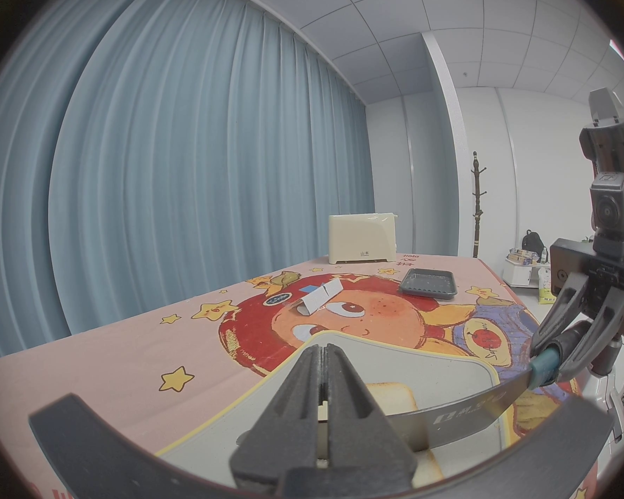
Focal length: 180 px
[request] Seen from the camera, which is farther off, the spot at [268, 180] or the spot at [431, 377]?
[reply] My answer is the spot at [268, 180].
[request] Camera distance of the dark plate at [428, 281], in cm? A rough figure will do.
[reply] Somewhere near 33 cm.
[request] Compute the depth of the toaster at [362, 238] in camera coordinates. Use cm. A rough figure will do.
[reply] That's 57 cm.
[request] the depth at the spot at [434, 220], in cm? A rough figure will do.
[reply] About 226 cm from the camera.
